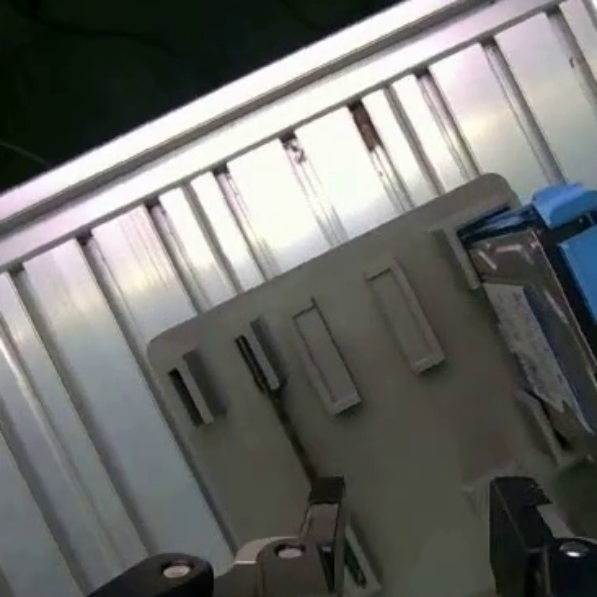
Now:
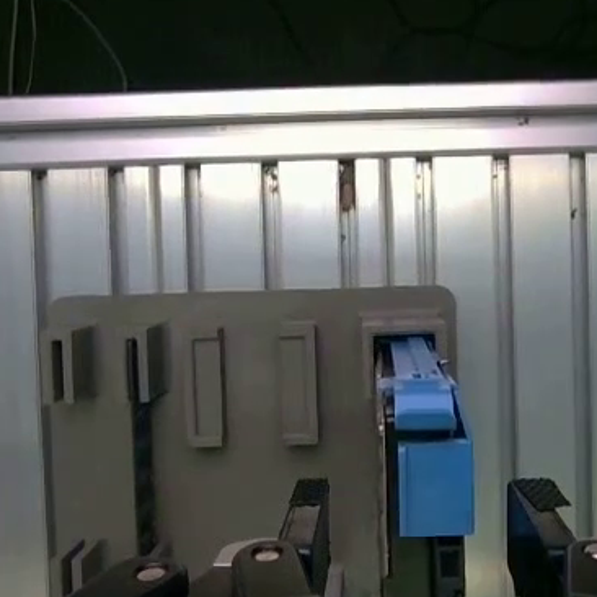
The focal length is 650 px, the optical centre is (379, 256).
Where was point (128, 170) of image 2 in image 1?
[163, 198]
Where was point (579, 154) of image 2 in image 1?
[554, 8]
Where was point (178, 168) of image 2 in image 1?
[208, 177]
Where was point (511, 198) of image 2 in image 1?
[512, 73]
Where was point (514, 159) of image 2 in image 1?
[499, 37]
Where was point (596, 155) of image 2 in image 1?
[568, 2]
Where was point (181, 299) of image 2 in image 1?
[263, 289]
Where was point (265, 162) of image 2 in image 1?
[282, 137]
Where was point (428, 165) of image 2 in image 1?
[427, 77]
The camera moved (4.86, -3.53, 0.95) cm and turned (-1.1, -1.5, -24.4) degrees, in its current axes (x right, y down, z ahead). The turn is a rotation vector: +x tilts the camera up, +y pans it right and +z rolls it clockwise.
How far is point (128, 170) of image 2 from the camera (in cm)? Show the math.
In image 1: (163, 198)
Lens distortion: small
Corrected for the turn = (163, 198) rotated by (1.1, 1.5, 24.4) degrees = (226, 106)
Disparity in x = 226 - 128 = 98 px
Pixels from centre = 226 - 379 = -153 px
Depth = (focal length × move right - pixels from centre × move ahead) / disparity = (650 × 4.86 - (-153) × 0.95) / 98 = (3159 - (-145.35)) / 98 = 3304.35 / 98 = 33.7 cm
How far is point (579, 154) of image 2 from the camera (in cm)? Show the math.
In image 1: (554, 8)
Lens distortion: small
Corrected for the turn = (554, 8) rotated by (1.1, 1.5, 24.4) degrees = (664, 91)
Disparity in x = 664 - 579 = 85 px
Pixels from centre = 664 - 379 = 285 px
Depth = (focal length × move right - pixels from centre × move ahead) / disparity = (650 × 4.86 - 285 × 0.95) / 85 = (3159 - 270.75) / 85 = 2888.25 / 85 = 34.0 cm
